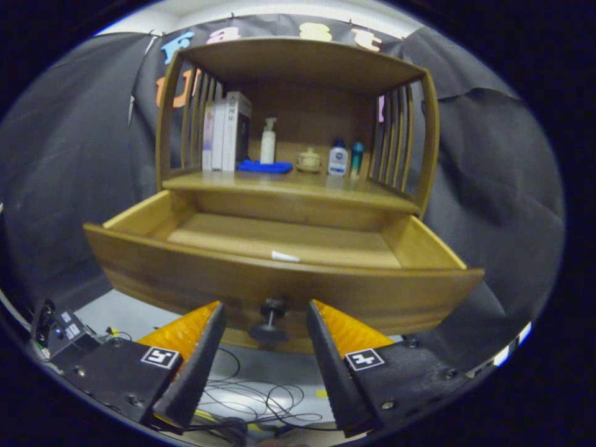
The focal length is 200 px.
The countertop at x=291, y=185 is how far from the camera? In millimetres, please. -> I'd say 386 mm.
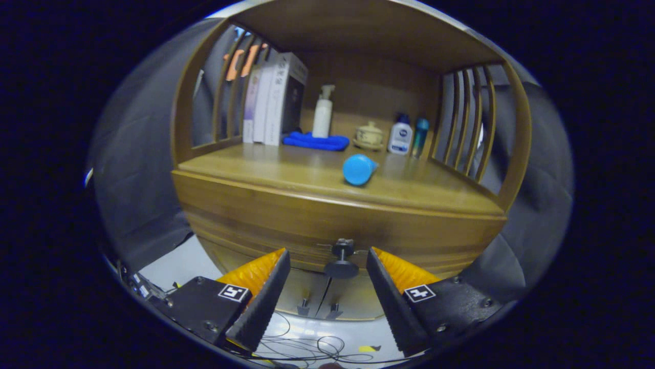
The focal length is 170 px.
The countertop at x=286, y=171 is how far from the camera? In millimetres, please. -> I'd say 190 mm.
